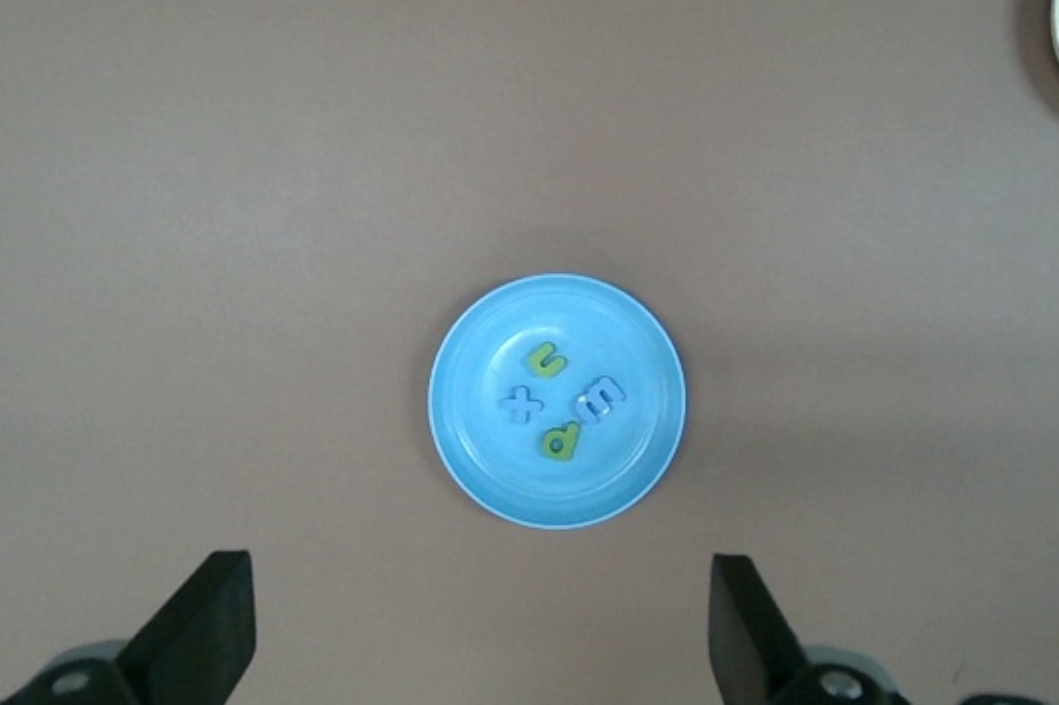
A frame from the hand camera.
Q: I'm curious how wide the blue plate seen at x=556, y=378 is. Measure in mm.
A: 198
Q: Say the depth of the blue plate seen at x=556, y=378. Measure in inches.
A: 24.4
